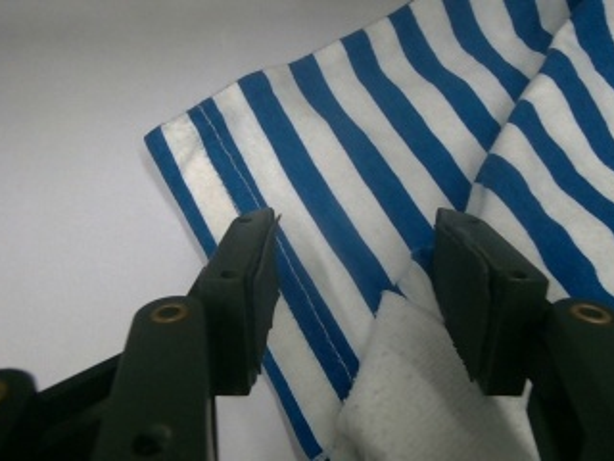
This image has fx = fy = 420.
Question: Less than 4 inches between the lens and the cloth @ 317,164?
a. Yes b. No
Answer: b

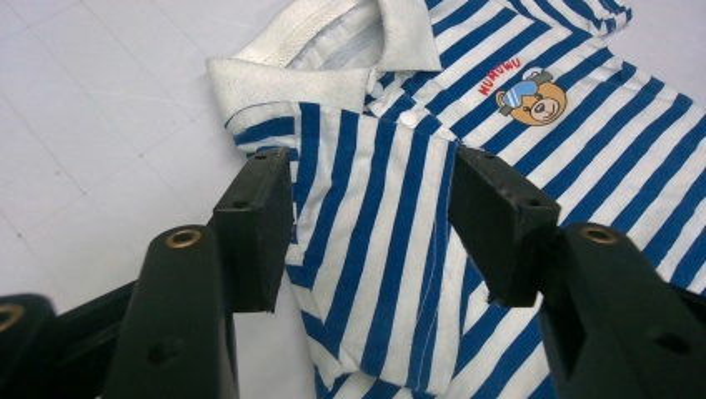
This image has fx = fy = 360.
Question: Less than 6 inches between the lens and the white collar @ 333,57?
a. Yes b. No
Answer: b

